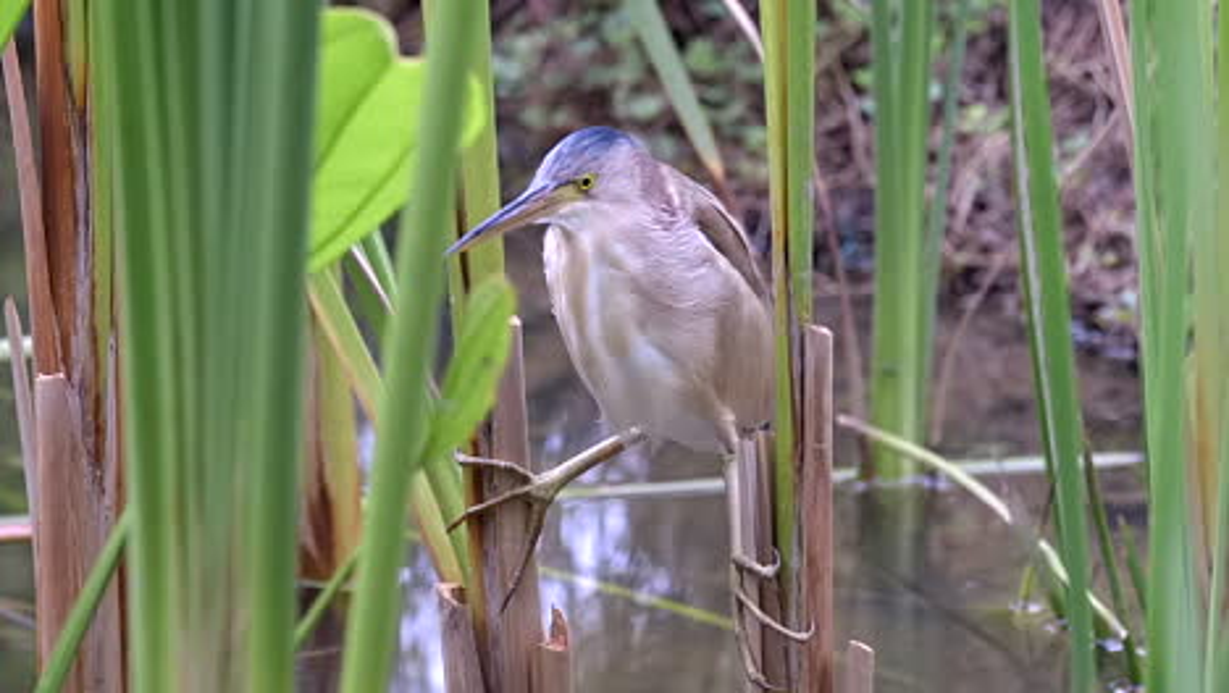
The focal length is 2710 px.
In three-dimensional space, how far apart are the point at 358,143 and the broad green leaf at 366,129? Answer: around 0.9 cm
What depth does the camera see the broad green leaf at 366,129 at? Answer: around 96.1 cm
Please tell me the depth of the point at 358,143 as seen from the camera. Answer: around 96.8 cm
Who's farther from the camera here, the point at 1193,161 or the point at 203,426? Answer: the point at 1193,161
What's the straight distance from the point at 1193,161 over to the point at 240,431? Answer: around 46.9 cm
